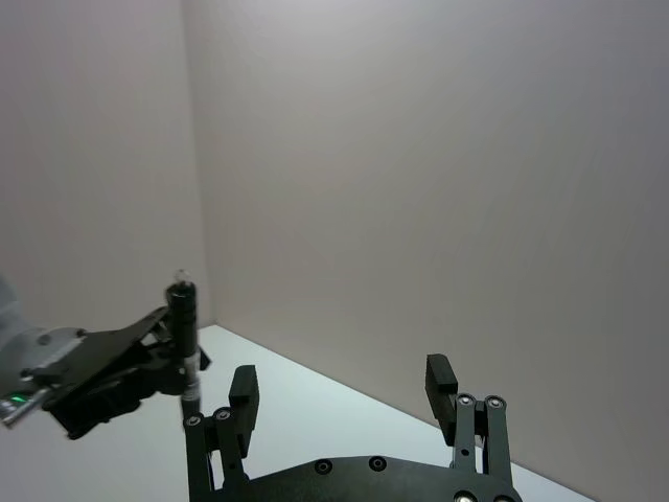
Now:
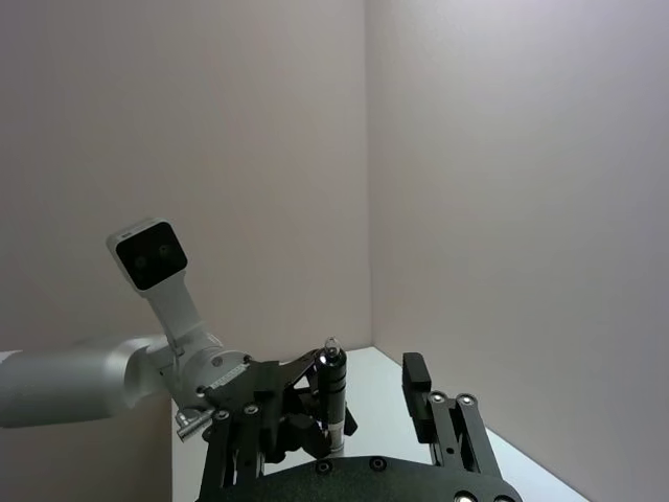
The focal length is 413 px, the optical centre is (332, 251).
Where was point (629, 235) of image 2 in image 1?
[421, 195]
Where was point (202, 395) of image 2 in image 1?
[29, 378]
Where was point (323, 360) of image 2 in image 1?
[175, 294]
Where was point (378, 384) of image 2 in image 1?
[223, 357]
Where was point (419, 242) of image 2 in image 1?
[252, 214]
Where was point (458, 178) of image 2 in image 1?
[284, 150]
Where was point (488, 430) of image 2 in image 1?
[326, 377]
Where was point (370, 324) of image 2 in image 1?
[209, 301]
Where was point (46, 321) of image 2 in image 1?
out of view
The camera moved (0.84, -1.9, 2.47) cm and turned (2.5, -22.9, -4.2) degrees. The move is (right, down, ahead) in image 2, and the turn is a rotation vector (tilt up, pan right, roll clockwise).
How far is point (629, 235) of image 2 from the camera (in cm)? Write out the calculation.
In image 1: (421, 195)
Lens distortion: small
With the camera's turn undone = (421, 195) rotated by (-2.5, 22.9, 4.2) degrees = (625, 219)
Shift in y = 219 - 235 = -16 px
Pixels from centre = 219 - 251 = -32 px
Depth = (focal length × move down - pixels from centre × move ahead) / shift = (413 × (-1.9) - (-32) × 2.47) / (-16) = (-784.7 - (-79.04)) / (-16) = -705.66 / (-16) = 44.1 cm
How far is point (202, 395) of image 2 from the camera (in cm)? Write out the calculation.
In image 1: (29, 378)
Lens distortion: small
With the camera's turn undone = (29, 378) rotated by (-2.5, 22.9, 4.2) degrees = (225, 360)
Shift in y = 360 - 395 = -35 px
Pixels from centre = 360 - 251 = 109 px
Depth = (focal length × move down - pixels from centre × move ahead) / shift = (413 × (-1.9) - 109 × 2.47) / (-35) = (-784.7 - 269.23) / (-35) = -1053.93 / (-35) = 30.1 cm
